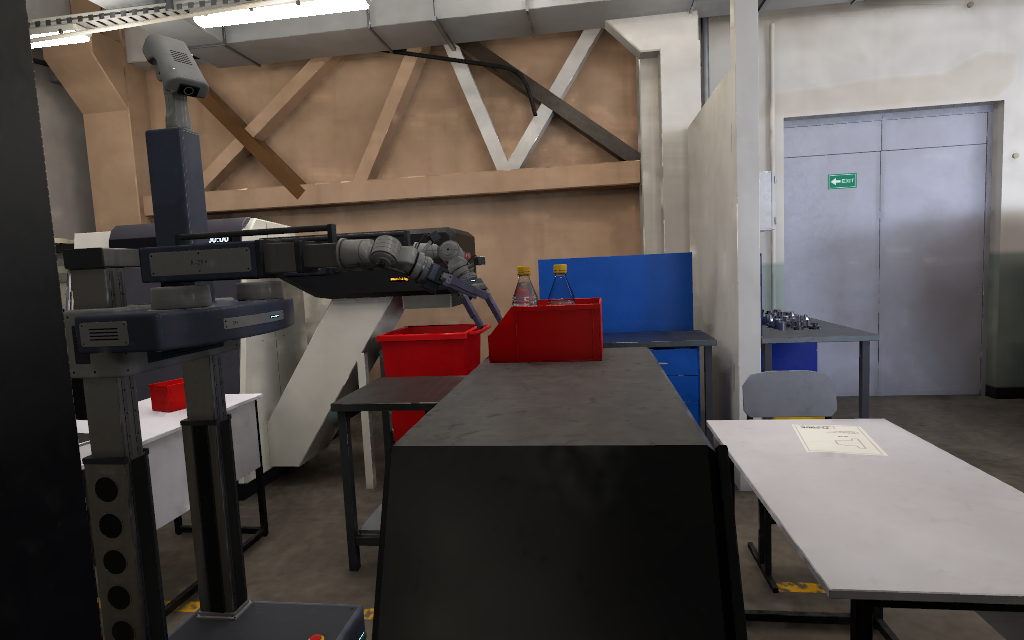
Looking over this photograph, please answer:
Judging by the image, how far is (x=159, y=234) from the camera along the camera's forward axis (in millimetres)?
1551

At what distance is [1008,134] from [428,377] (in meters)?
5.221

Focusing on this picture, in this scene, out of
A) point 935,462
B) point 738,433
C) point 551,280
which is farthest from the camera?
point 551,280

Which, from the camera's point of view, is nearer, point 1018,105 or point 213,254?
point 213,254

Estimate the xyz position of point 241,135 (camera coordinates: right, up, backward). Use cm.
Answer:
(-253.4, 172.9, -536.8)

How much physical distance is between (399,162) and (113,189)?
2809 millimetres

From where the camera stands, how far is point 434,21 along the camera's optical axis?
172.41 inches

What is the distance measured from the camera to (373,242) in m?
1.314

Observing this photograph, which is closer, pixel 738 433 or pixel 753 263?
pixel 738 433

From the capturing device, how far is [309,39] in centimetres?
468.5

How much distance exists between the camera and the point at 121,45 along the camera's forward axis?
5397 millimetres

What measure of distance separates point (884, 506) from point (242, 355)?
3.289 metres

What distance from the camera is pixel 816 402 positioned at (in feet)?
8.250

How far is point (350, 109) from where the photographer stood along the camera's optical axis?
5.425 m

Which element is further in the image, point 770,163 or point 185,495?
point 770,163

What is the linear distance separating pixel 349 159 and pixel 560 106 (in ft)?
6.766

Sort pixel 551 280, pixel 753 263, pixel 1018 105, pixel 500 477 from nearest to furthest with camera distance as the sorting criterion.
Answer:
1. pixel 500 477
2. pixel 753 263
3. pixel 551 280
4. pixel 1018 105

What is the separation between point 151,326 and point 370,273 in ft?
6.803

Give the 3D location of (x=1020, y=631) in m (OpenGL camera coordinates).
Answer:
(1.190, -0.729, -1.340)

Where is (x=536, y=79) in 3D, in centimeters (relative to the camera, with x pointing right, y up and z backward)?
(22.1, 216.7, -516.3)

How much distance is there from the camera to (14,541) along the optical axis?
403mm

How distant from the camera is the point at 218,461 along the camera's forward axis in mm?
1791

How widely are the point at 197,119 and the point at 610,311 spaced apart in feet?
15.088
